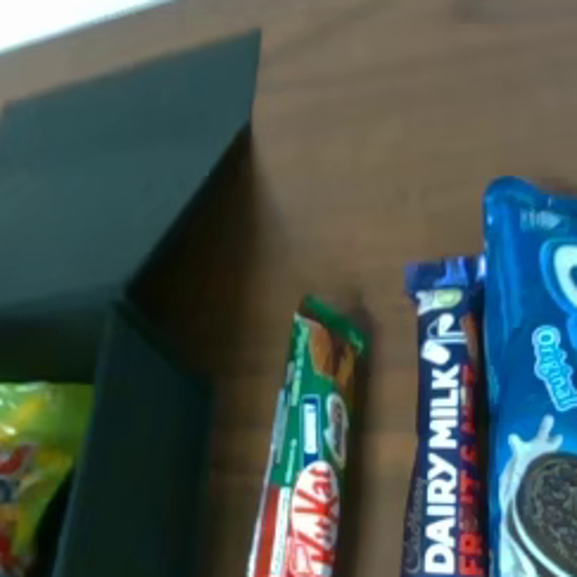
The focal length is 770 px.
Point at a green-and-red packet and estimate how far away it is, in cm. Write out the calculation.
Pixel: (293, 559)
Edge pixels: (264, 481), (341, 490)
Size in pixels = sqrt((341 - 264)^2 + (490 - 481)^2) = 78 px
True size ≈ 2.9 cm
Depth = focal length * true size / size in pixels = 770 * 2.9 / 78 = 28.6 cm
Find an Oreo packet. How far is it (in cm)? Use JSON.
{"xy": [566, 516], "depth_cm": 22.8}
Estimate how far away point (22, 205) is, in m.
0.43
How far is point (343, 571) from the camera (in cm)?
28.9
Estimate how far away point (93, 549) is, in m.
0.26
